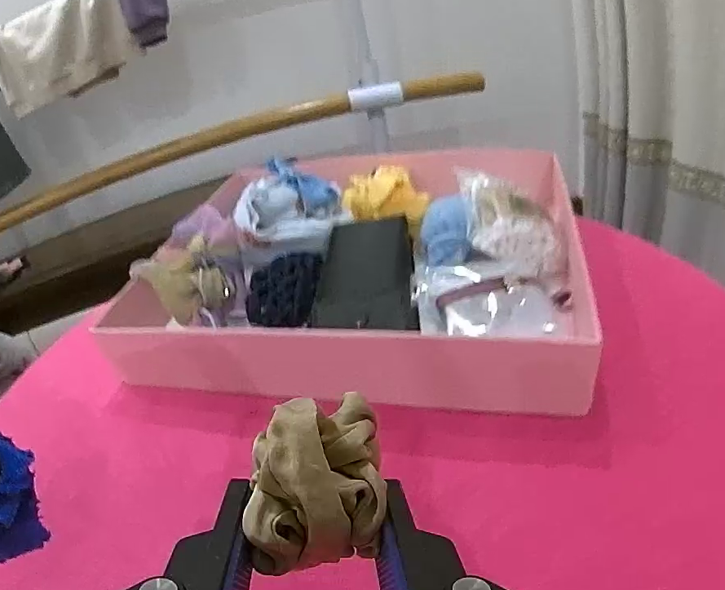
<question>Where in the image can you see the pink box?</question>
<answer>(357,366)</answer>
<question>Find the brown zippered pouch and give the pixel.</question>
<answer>I can't see the brown zippered pouch here.</answer>
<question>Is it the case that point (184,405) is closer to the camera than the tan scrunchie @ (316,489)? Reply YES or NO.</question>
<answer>NO</answer>
